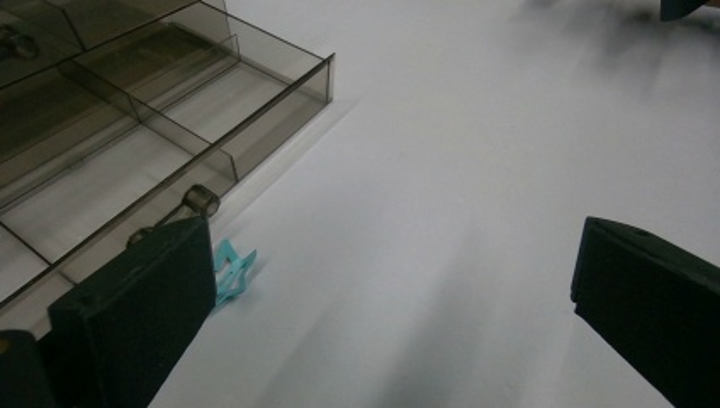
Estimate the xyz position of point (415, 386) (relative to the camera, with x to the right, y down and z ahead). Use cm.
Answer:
(1.9, 6.3, 12.8)

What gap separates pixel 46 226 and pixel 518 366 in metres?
0.20

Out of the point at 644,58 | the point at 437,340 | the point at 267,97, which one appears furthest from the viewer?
the point at 644,58

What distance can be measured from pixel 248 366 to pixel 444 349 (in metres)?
0.07

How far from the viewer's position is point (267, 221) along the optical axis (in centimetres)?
16.3

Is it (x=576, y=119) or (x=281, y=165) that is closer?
(x=281, y=165)

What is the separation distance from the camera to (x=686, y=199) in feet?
0.63

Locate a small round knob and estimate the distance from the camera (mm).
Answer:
(202, 201), 142 mm

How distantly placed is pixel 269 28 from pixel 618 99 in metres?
0.24

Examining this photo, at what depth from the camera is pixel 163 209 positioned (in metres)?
0.14

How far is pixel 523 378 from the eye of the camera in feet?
0.43

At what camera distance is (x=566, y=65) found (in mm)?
263

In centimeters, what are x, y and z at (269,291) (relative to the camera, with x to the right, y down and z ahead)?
(-3.5, 3.4, 14.4)

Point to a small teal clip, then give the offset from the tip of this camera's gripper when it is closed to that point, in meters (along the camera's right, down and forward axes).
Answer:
(231, 271), offset (-0.060, 0.019, 0.032)

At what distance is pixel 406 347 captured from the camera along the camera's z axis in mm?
135

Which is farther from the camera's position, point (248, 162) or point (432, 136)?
point (432, 136)

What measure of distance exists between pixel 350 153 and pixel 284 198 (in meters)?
0.04

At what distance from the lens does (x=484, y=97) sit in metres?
0.23

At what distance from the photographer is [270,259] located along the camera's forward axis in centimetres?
15.2
